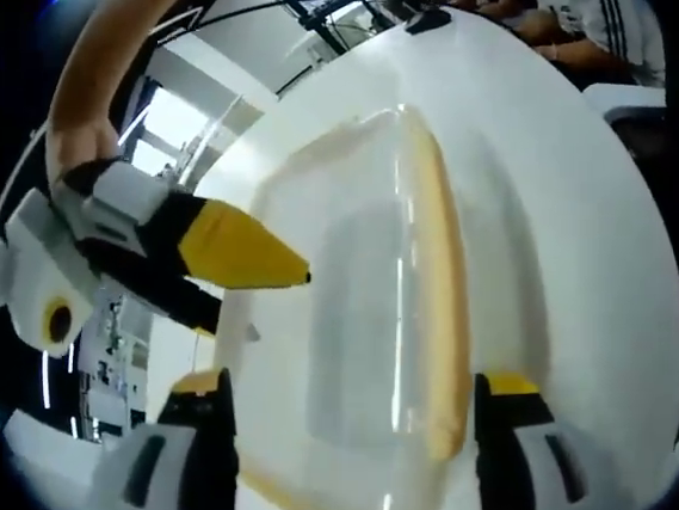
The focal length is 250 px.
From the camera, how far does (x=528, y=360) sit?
0.307ft

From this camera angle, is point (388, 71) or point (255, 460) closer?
point (255, 460)

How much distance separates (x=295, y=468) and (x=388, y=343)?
0.466 ft

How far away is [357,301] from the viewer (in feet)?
0.596

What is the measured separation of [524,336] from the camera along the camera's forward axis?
100 mm

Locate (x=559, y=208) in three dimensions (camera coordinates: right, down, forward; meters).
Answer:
(0.132, -0.029, 0.106)

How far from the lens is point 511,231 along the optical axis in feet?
0.411

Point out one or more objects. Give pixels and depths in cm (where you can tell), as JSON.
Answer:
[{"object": "tan strip", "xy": [444, 283], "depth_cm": 6.5}, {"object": "white table", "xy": [562, 212], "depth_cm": 10.4}, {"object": "clear plastic storage box", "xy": [360, 319]}]

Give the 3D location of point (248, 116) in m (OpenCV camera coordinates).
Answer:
(-1.470, -2.201, 3.388)

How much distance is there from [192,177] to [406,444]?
355.1 centimetres

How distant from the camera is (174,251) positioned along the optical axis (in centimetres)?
7.1

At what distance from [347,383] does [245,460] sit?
177 millimetres

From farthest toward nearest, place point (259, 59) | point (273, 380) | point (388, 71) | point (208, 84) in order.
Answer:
point (259, 59)
point (208, 84)
point (388, 71)
point (273, 380)

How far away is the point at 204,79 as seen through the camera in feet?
9.141

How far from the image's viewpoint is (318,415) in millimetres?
163

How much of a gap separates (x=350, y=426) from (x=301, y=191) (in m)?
0.255

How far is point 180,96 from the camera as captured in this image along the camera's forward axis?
9.784 ft

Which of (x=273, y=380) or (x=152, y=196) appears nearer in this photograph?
(x=152, y=196)
